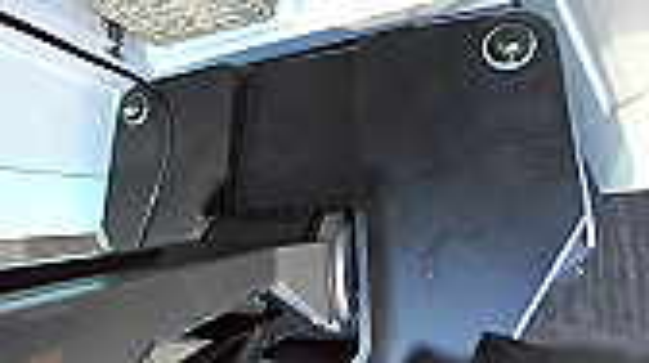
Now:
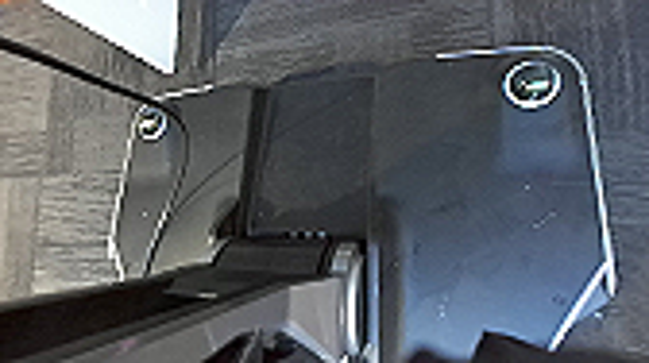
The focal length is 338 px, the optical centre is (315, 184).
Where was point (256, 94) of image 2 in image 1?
[239, 74]
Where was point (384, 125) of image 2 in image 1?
[366, 96]
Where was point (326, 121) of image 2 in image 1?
[309, 97]
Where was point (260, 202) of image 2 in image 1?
[248, 180]
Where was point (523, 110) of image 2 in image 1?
[501, 72]
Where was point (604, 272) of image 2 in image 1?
[584, 224]
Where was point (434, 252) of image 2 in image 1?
[420, 217]
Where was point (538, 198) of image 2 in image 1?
[519, 158]
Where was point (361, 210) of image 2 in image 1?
[347, 182]
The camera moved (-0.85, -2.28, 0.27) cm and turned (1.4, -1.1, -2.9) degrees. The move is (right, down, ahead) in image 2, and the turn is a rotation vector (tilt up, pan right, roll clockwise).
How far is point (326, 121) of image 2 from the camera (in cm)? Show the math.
In image 1: (309, 97)
Lens distortion: small
Corrected for the turn = (309, 97) rotated by (-1.4, 1.1, 2.9) degrees = (320, 106)
Shift in y = 106 - 121 = -15 px
Pixels from centre = 106 - 184 = -78 px
Depth = (focal length · move down - pixels from centre · move ahead) / shift = (338 · (-2.28) - (-78) · 0.27) / (-15) = (-770.64 - (-21.06)) / (-15) = -749.58 / (-15) = 50.0 cm
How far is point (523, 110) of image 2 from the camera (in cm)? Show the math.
In image 1: (501, 72)
Lens distortion: small
Corrected for the turn = (501, 72) rotated by (-1.4, 1.1, 2.9) degrees = (513, 90)
Shift in y = 90 - 110 = -20 px
Pixels from centre = 90 - 184 = -94 px
Depth = (focal length · move down - pixels from centre · move ahead) / shift = (338 · (-2.28) - (-94) · 0.27) / (-20) = (-770.64 - (-25.38)) / (-20) = -745.26 / (-20) = 37.3 cm
